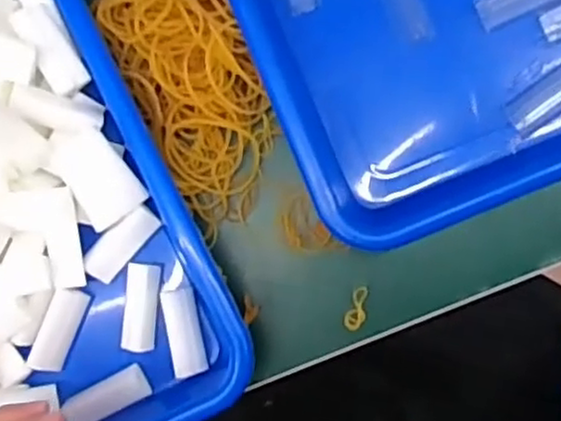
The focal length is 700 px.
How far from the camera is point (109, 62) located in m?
0.36

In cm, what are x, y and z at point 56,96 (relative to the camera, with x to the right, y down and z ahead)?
(-11.5, -5.8, 35.6)

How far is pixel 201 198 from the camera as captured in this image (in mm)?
381

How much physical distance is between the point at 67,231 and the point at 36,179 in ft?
0.11

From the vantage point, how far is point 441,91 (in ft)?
1.23

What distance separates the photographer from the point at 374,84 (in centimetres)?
37.4

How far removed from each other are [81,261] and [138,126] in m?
0.08

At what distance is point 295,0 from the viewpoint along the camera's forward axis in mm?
365

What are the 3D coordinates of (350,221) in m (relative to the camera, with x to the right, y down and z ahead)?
(0.035, 0.005, 0.351)

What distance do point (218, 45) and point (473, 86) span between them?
13.4cm

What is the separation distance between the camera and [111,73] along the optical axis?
35.8 centimetres

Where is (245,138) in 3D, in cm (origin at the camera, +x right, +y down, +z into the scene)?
(-1.9, -3.8, 37.5)

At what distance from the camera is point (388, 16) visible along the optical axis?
1.219 feet

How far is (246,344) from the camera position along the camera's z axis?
351mm

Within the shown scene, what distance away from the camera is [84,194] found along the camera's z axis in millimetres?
355

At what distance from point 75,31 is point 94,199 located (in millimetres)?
87

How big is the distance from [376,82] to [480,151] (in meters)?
0.07

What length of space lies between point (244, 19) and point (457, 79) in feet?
0.38
